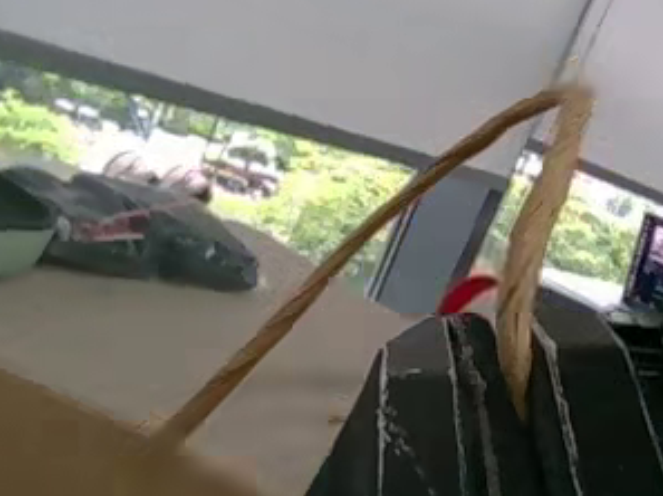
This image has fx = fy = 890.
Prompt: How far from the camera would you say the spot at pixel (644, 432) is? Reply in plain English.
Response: In camera coordinates, the spot at pixel (644, 432) has a depth of 6.5 centimeters.

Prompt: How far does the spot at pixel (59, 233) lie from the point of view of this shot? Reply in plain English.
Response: The spot at pixel (59, 233) lies at roughly 64.8 centimeters from the camera.

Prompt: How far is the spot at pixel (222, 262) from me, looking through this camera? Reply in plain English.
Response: The z-distance from the camera to the spot at pixel (222, 262) is 74.6 centimeters.

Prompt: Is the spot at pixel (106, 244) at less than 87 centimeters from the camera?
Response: Yes.

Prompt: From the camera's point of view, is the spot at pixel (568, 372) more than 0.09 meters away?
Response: No.

